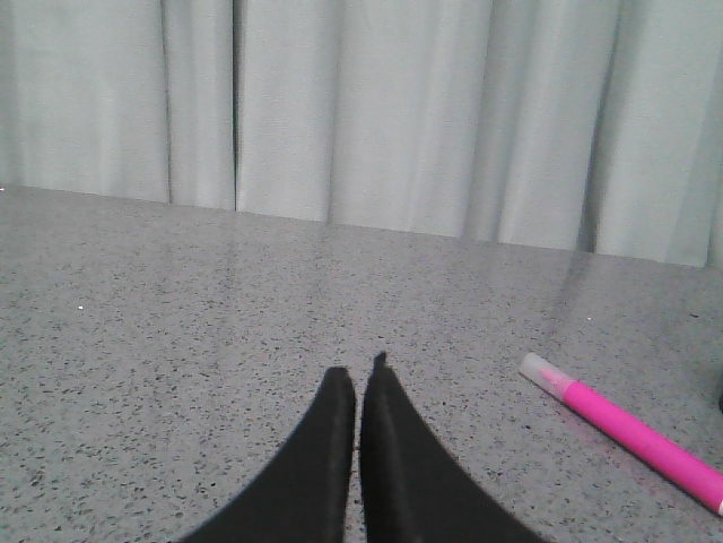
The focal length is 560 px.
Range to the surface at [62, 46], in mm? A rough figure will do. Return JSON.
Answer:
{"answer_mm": 552}
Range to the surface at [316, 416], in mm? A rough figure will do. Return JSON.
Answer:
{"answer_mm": 90}
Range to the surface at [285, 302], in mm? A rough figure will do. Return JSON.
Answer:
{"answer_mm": 419}
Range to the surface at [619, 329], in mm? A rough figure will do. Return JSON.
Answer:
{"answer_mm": 447}
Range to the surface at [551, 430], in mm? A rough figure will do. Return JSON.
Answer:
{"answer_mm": 305}
